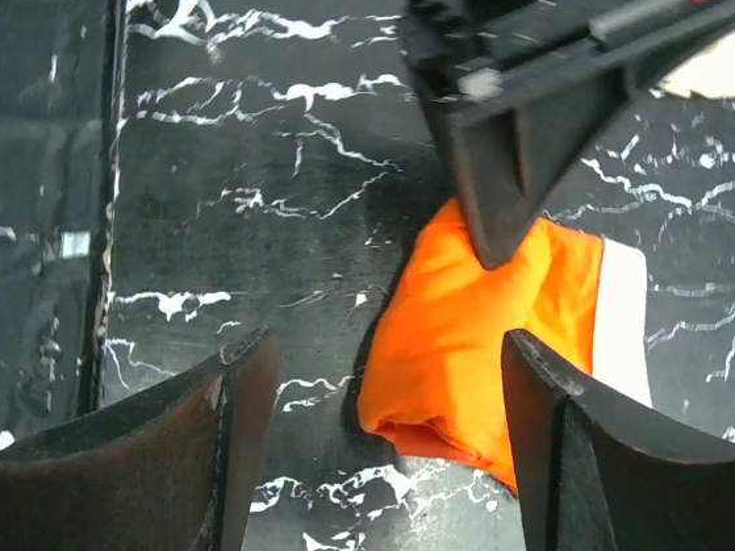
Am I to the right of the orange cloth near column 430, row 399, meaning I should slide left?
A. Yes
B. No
B
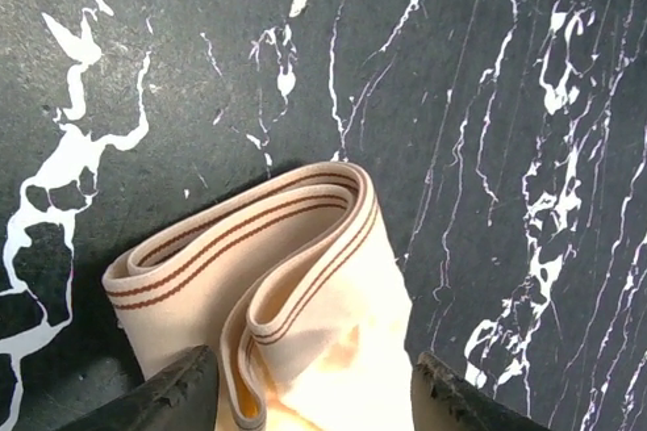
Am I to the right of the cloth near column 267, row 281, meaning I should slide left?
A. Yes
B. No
A
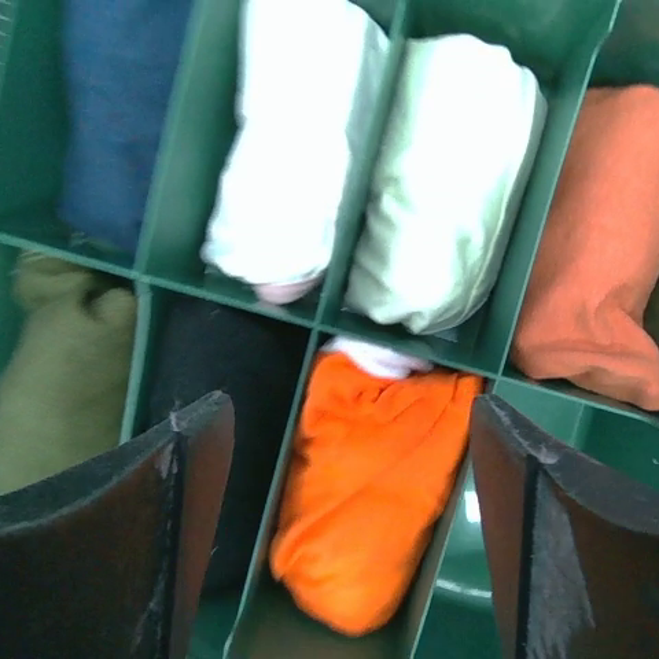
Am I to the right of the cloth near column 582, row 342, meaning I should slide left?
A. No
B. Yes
A
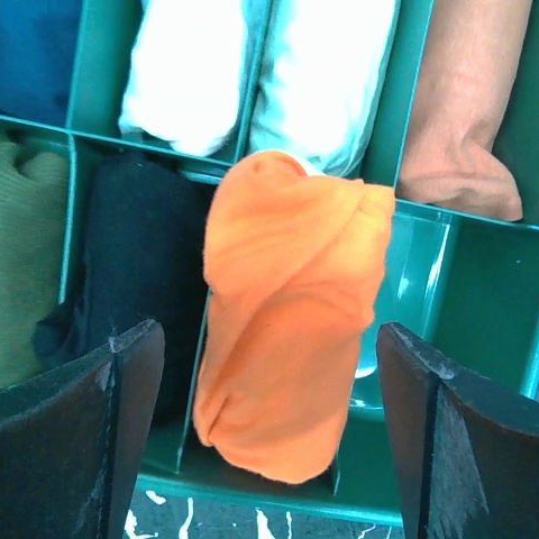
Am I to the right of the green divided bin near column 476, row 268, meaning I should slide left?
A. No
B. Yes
A
